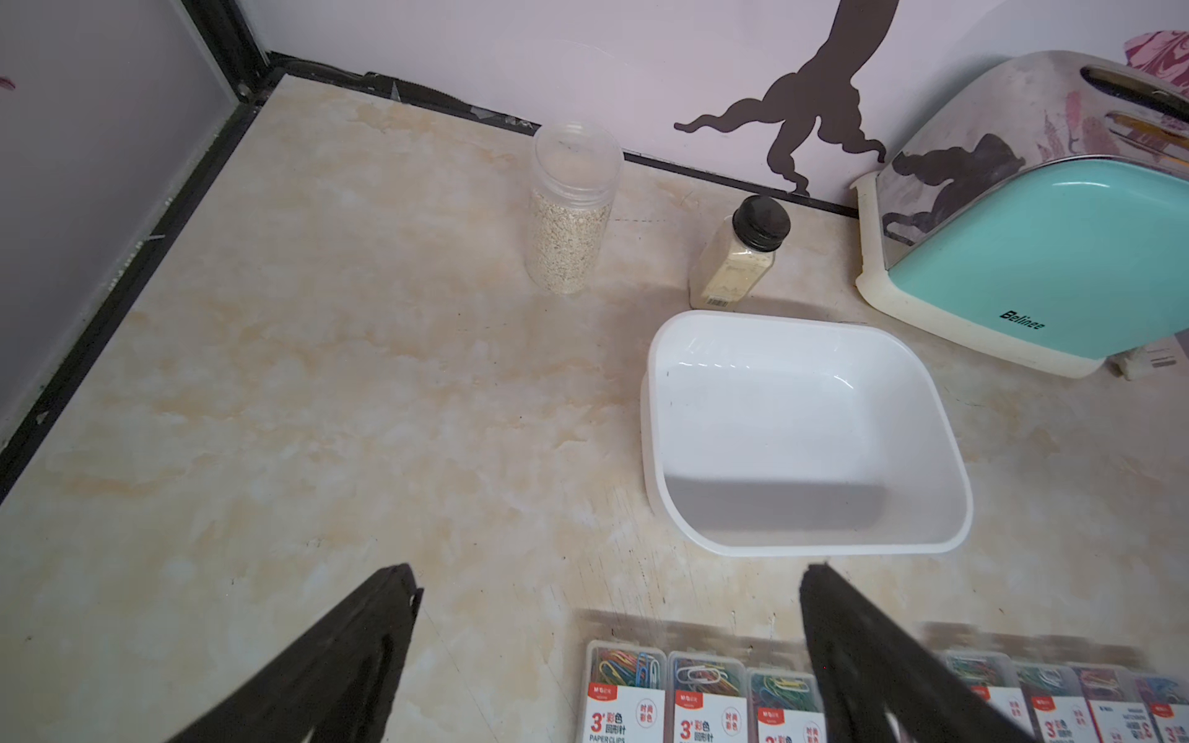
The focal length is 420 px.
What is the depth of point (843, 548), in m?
0.264
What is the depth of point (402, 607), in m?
0.097
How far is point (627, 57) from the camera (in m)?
0.415
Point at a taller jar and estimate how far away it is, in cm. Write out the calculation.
Pixel: (571, 213)
Edge pixels: (528, 200), (610, 214)
Size in the image = √((610 - 528)² + (214 - 200)²) = 83 px
Physical size ≈ 5.9 cm
Distance from the camera = focal length · physical size / size in the image = 420 · 5.9 / 83 = 29.9 cm
